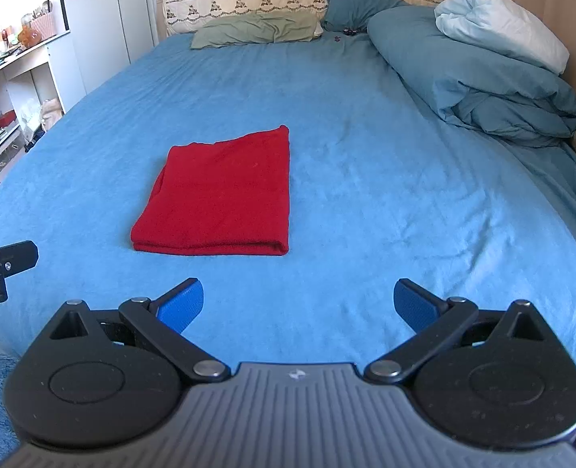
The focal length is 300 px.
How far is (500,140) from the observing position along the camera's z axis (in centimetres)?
56.0

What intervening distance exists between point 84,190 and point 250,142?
0.339 m

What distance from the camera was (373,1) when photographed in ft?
3.811

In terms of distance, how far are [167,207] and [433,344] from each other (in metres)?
0.428

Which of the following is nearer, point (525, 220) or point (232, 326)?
point (232, 326)

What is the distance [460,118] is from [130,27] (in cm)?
201.1

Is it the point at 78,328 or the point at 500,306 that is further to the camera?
the point at 500,306

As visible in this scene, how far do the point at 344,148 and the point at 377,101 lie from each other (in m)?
0.274

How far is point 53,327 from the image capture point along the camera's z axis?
0.065 metres

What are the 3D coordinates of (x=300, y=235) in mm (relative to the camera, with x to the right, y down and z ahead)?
(16, 2, 393)

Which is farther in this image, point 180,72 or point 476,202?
point 180,72

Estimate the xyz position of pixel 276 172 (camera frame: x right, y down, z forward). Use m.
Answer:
(-0.018, -0.093, 0.453)

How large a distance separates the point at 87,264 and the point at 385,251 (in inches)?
16.15

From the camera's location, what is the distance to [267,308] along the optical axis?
0.320m

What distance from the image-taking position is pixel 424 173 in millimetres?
490

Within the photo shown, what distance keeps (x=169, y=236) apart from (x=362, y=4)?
59.55 inches

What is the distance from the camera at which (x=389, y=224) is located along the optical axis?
0.405m

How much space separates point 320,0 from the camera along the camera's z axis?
1275mm

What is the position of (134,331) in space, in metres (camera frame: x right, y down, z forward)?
(-0.044, 0.028, 0.075)

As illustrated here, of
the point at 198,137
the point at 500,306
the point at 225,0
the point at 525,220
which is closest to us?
the point at 500,306

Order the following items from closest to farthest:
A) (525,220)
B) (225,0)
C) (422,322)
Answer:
1. (422,322)
2. (525,220)
3. (225,0)

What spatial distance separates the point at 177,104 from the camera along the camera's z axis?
28.10 inches

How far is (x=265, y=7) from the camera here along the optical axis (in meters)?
1.327
